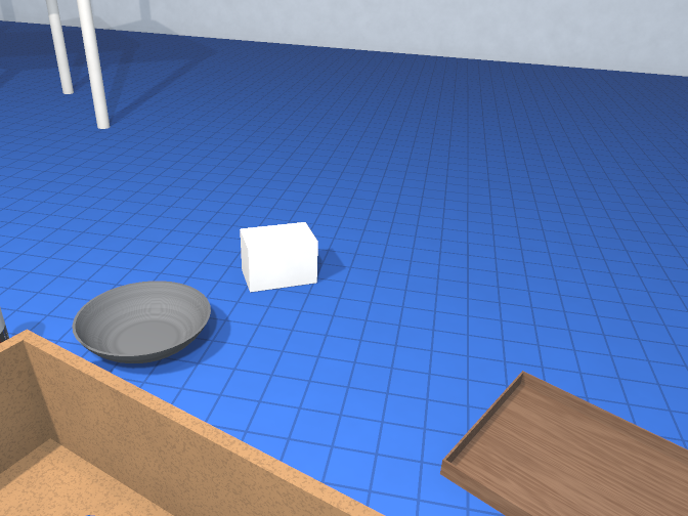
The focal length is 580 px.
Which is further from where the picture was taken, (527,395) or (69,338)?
(69,338)

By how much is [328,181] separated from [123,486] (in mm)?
772

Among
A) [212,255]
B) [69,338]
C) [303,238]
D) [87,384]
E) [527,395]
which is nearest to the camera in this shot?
[87,384]

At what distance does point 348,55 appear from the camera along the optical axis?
8.007ft

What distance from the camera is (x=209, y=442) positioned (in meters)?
0.414

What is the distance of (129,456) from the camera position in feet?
1.598

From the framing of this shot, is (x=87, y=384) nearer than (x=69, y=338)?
Yes

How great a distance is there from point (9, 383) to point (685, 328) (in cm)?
79.4

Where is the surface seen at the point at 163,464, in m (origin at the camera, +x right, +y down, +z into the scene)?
(-0.144, 0.164, 0.462)

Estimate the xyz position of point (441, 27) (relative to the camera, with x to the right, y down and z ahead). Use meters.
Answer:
(0.420, -0.991, 2.478)

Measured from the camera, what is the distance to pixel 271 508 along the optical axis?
406mm

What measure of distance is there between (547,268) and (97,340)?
0.648 meters

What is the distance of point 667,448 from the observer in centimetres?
56.8

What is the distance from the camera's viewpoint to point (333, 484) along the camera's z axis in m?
0.527

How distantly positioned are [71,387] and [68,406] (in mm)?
30

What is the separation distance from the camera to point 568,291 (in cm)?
84.3

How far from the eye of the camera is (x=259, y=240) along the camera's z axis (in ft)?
2.594
